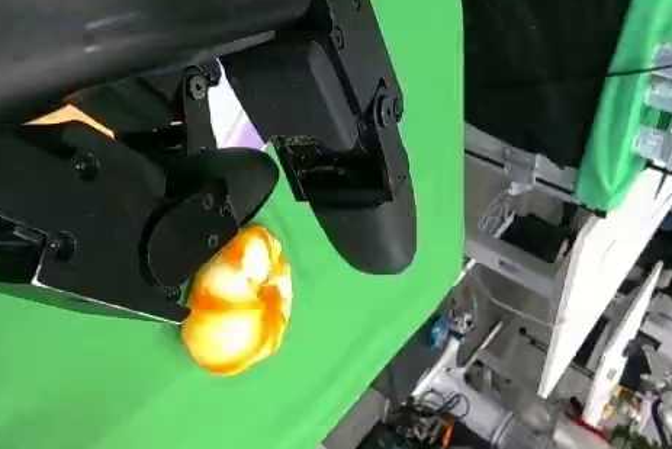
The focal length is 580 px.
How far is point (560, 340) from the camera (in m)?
1.206
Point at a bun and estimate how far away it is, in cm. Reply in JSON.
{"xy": [237, 301], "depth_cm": 38.3}
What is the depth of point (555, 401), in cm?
266.0
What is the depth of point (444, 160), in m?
0.620
